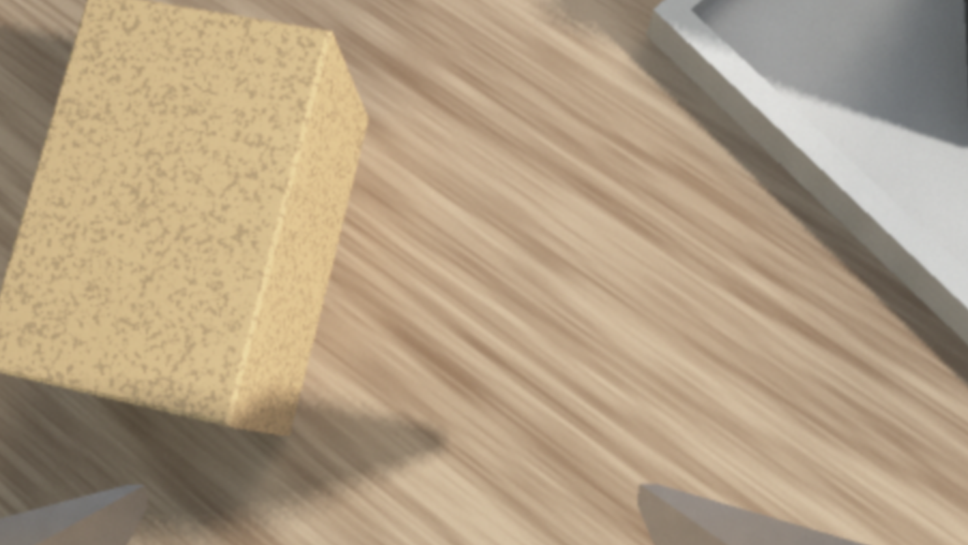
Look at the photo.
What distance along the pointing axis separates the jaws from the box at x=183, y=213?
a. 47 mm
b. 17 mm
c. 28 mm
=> b
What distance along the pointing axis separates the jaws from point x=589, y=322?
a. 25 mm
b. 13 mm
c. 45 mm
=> c
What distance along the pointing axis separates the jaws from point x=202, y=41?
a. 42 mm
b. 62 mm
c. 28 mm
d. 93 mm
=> c
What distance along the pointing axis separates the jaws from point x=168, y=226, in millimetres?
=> 16 mm
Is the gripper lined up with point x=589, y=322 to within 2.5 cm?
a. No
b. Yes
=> a
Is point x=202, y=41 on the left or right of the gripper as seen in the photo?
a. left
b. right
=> a
